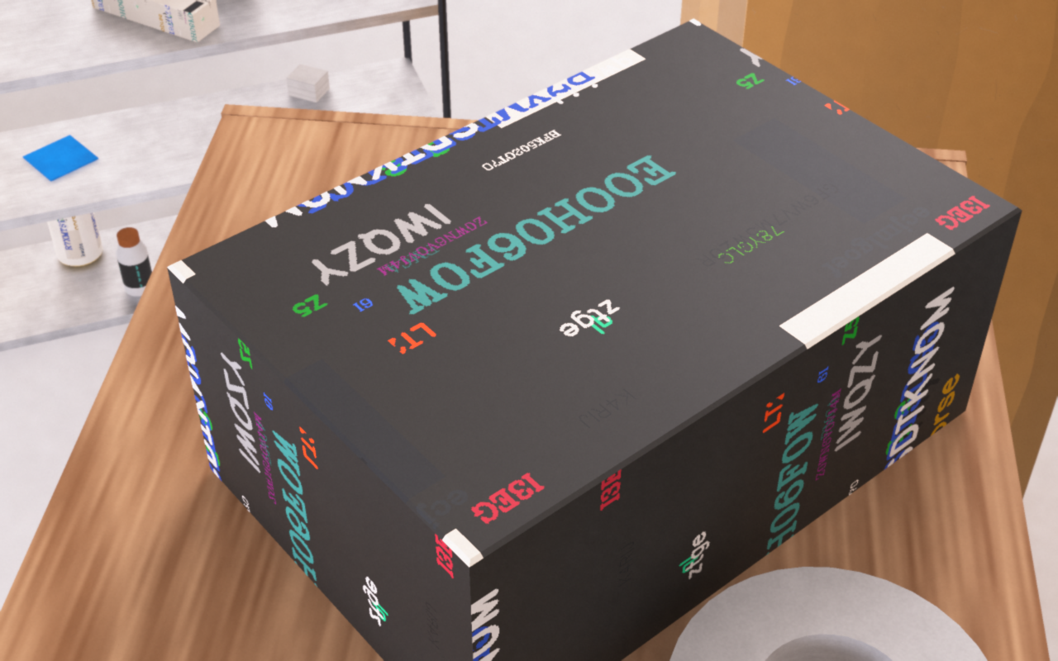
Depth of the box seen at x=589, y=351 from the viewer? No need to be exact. 300 millimeters
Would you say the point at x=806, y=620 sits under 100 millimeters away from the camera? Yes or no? no
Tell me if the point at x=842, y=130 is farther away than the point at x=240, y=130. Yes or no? no
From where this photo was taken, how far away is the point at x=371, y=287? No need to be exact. 314 millimeters
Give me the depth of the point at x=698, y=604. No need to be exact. 335 millimeters
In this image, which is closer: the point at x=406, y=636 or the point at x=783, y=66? the point at x=406, y=636
